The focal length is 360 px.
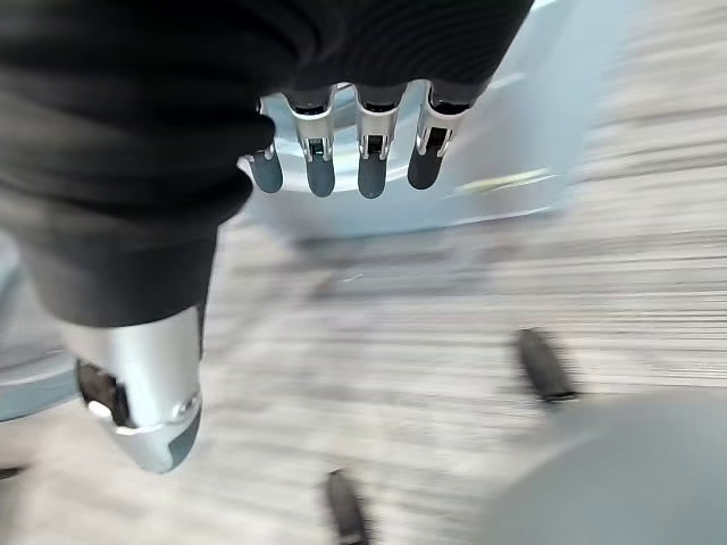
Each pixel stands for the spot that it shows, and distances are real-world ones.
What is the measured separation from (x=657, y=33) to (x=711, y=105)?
168mm

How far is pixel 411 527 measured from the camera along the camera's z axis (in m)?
0.566

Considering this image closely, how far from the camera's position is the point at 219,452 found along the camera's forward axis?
75.2 centimetres

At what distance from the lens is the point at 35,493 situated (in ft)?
3.095

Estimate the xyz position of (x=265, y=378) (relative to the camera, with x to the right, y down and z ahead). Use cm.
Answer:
(-17.0, 18.9, 75.2)

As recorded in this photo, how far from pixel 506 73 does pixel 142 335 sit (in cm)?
36.0

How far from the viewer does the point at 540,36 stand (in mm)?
282

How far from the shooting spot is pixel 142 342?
6.6 centimetres

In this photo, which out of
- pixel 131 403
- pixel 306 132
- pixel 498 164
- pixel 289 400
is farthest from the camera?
pixel 289 400

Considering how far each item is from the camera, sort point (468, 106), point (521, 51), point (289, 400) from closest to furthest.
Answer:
point (468, 106)
point (521, 51)
point (289, 400)

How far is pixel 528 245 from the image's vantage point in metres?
0.599

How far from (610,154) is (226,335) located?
81.4cm

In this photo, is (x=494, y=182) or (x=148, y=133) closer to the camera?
(x=148, y=133)

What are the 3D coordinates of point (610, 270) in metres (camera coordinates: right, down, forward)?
(0.398, -0.027, 0.543)

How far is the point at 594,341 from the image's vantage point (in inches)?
20.81

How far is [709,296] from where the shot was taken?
1.600 ft

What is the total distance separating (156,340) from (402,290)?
622 mm

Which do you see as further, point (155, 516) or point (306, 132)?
point (155, 516)

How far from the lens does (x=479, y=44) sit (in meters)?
0.070

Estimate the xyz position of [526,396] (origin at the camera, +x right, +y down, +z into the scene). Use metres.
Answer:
(0.272, 0.163, 0.543)

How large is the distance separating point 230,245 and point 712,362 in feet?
3.007

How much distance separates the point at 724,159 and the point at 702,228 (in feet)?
0.372

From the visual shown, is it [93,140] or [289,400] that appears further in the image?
[289,400]
